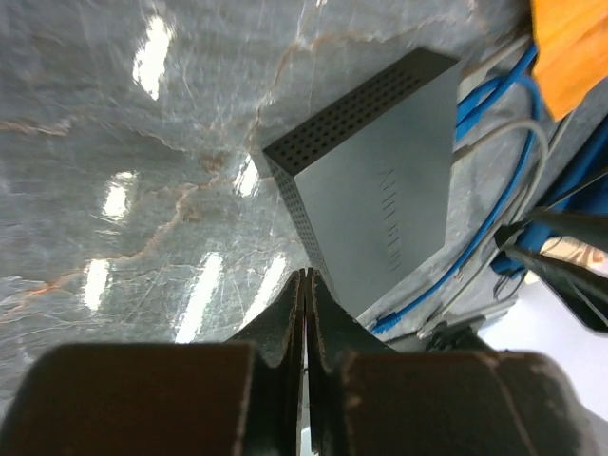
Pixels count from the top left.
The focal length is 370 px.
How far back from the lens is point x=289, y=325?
~9.0 cm

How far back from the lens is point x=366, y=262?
~23.4 cm

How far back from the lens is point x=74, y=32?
~10.4 cm

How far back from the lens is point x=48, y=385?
~3.1 cm

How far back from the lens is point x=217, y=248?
~18.6 cm

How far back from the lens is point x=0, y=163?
~11.2 cm

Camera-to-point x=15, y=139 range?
~11.0 cm

